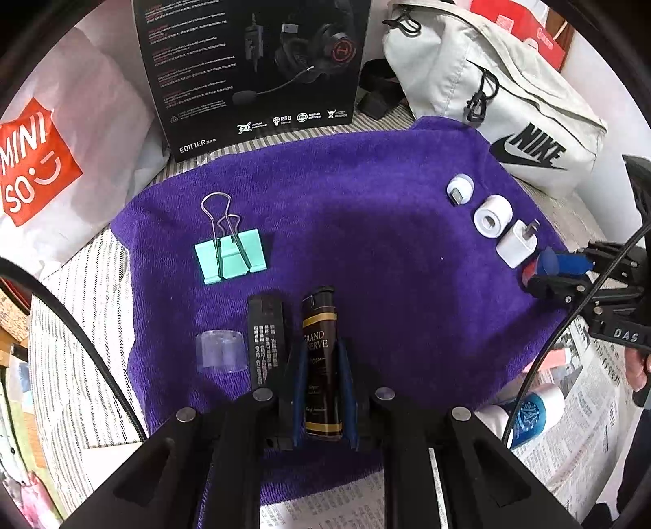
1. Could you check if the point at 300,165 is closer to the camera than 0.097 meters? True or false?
False.
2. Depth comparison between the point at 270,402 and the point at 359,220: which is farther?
The point at 359,220.
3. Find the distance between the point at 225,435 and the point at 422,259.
About 0.160 meters.
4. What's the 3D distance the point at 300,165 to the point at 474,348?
About 0.184 meters.
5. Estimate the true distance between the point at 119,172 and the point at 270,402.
About 0.222 meters.
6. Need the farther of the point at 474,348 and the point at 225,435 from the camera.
The point at 474,348.
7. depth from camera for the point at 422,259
About 0.168 meters.
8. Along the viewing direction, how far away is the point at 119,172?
About 0.149 meters.
